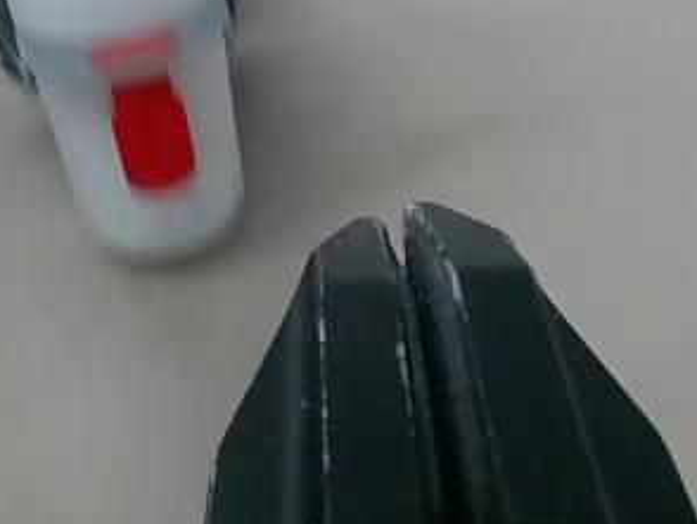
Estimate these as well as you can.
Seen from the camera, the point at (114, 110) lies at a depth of 19.3 centimetres.
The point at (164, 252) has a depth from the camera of 22.9 centimetres.
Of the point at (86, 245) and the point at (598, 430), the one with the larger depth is the point at (86, 245).
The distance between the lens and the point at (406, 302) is 7.8 centimetres.
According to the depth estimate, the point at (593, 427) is 6.7 centimetres from the camera.
